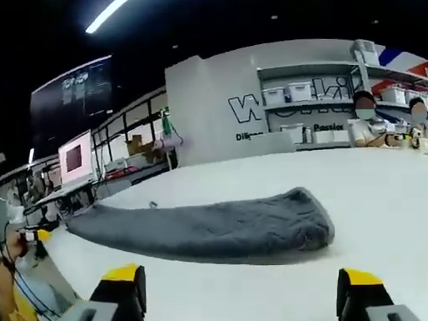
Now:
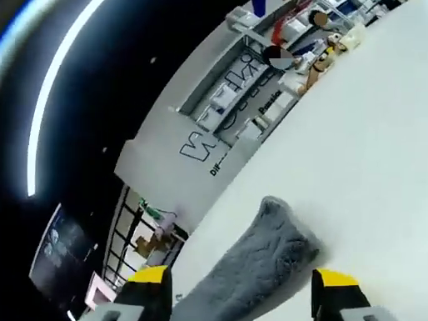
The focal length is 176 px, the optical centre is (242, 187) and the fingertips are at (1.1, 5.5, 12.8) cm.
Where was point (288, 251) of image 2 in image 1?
[312, 230]
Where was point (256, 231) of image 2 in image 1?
[275, 204]
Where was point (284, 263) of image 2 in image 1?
[304, 235]
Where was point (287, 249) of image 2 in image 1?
[312, 228]
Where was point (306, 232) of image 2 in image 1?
[330, 227]
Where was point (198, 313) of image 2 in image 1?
[178, 230]
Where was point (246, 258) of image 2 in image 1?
[258, 216]
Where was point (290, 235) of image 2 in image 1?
[319, 221]
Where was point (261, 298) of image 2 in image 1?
[265, 250]
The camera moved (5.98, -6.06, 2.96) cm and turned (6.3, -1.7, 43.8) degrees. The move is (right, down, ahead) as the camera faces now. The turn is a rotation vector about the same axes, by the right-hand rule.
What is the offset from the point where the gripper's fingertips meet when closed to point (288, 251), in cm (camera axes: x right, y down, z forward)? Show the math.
Same point in image 1: (312, 230)
Lens distortion: too large to triangulate
Depth ≈ 14.5 cm
Right of the camera ≈ 4.1 cm
Down from the camera ≈ 5.7 cm
Offset = (right, down, depth) − fingertips = (4.1, 5.7, 14.5) − (1.1, 5.5, 12.8) = (3.0, 0.2, 1.7) cm
Between the fingers? no
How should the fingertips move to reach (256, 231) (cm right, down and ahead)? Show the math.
Same point in image 1: (275, 204)
Lens distortion: small
With the camera's turn undone = (275, 204) rotated by (-6.3, 1.7, -43.8) degrees = (290, 192)
Shift in y = 192 − 231 = -39 px
Pixels from centre = 192 − 187 = 5 px
Depth = (focal length × move down − pixels from centre × move ahead) / shift = (176 × (-6.06) − 5 × 2.96) / (-39) = (-1066.56 − 14.8) / (-39) = -1081.36 / (-39) = 27.7 cm
Right of the camera ≈ 2.2 cm
Down from the camera ≈ 7.1 cm
Offset = (right, down, depth) − fingertips = (2.2, 7.1, 27.7) − (1.1, 5.5, 12.8) = (1.1, 1.6, 14.9) cm
Between the fingers? no
